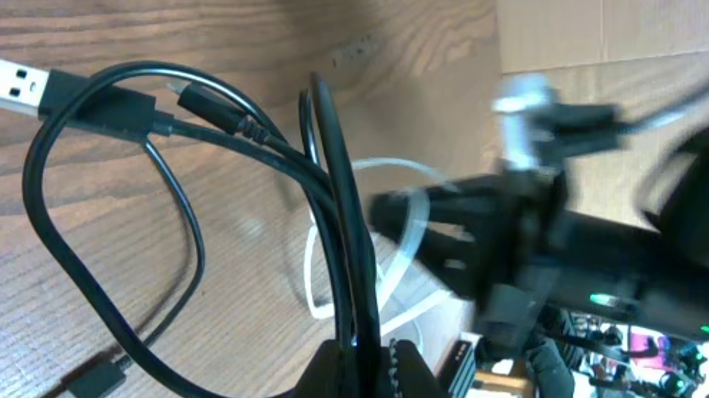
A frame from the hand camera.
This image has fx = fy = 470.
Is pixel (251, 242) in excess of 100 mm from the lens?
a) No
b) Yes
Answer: b)
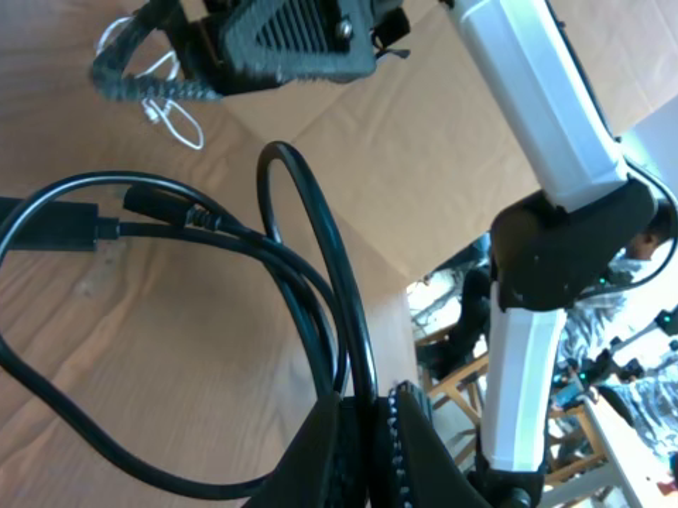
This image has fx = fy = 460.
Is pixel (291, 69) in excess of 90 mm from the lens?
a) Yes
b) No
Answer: a)
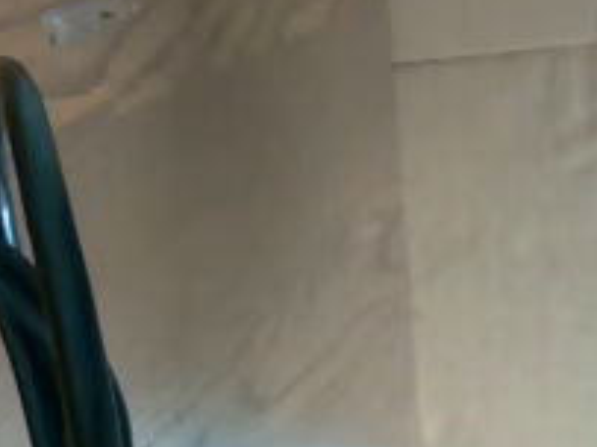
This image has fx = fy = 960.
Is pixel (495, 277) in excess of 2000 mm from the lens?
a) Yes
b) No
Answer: b)
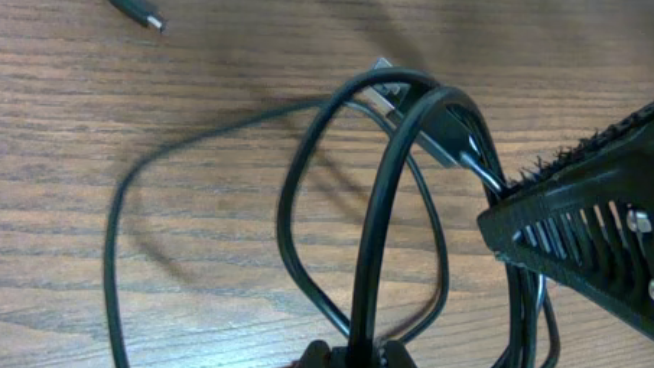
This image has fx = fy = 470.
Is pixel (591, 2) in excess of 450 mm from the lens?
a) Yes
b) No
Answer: b)
